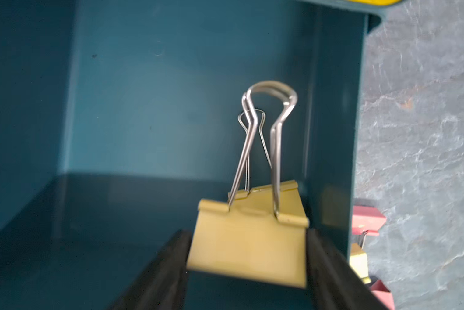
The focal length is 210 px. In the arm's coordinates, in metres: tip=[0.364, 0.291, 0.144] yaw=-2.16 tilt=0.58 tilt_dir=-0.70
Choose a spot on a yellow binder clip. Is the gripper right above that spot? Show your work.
Yellow binder clip: pixel (250, 243)
Where the gripper would land: (247, 243)
Error right in the picture ~ 0.001 m
Error up in the picture ~ 0.004 m
Picture right, in the arm's axes = (cos(yaw), sin(yaw)) = (cos(-2.16), sin(-2.16)) = (-0.556, -0.831)
Picture up, in the arm's axes = (-sin(yaw), cos(yaw)) = (0.831, -0.556)
Move = error right * picture right + error up * picture up = 0.001 * (-0.556, -0.831) + 0.004 * (0.831, -0.556) = (0.003, -0.003) m
Target = tip + move = (0.364, 0.291) + (0.003, -0.003) = (0.367, 0.288) m
Distance to move = sqrt(0.003**2 + (-0.003)**2) = 0.004 m
Lined up (within 0.02 m)? 0.004 < 0.02, so yes
